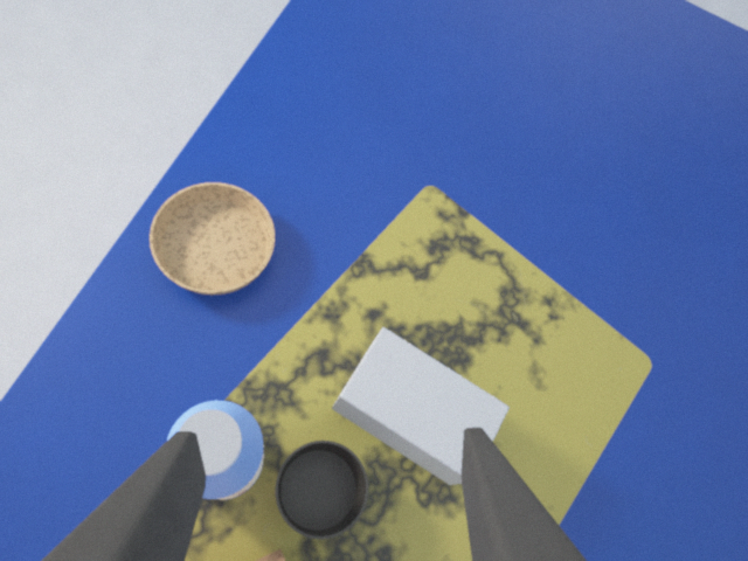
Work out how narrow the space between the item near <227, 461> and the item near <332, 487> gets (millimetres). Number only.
11
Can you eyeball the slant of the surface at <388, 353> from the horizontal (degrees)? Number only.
0
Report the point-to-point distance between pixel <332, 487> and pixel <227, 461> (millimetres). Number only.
134
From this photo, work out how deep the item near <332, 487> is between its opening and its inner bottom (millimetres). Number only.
28
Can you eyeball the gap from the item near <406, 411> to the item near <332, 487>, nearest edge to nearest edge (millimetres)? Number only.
21
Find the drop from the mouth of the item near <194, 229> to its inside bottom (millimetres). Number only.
17
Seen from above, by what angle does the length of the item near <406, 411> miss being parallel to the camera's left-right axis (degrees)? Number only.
31
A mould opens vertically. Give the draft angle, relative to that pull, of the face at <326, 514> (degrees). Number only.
90
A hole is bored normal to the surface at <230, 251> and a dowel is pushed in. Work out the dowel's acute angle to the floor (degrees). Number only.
90
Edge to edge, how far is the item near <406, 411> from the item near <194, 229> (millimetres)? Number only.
95
